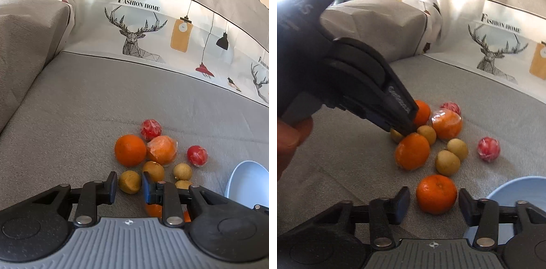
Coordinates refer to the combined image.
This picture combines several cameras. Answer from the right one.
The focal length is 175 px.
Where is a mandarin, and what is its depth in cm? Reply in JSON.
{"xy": [436, 194], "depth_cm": 13.0}
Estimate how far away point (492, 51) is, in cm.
44.8
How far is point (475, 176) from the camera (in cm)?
19.9
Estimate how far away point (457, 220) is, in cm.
15.7
